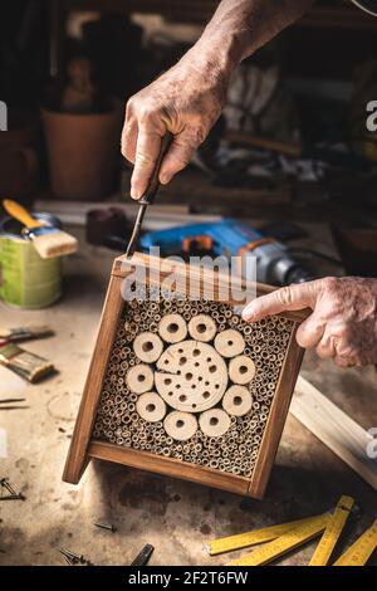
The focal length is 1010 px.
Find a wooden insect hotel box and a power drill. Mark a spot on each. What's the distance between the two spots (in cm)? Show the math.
Wooden insect hotel box: pixel (186, 380), depth ≈ 114.5 cm
Power drill: pixel (233, 247), depth ≈ 165.4 cm
Offset in the image plane ≈ 19.0 cm
Depth offset = 165.4 - 114.5 = 50.9 cm
Distance = sqrt(offset in the image plane^2 + depth offset^2) = sqrt(19.0^2 + 50.9^2) = 54.3 cm
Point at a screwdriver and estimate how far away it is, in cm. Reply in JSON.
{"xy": [148, 195], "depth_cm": 115.4}
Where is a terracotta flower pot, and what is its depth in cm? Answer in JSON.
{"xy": [83, 152], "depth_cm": 194.0}
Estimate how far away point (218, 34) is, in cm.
124.4
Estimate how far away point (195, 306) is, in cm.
112.5
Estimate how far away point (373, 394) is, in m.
1.386
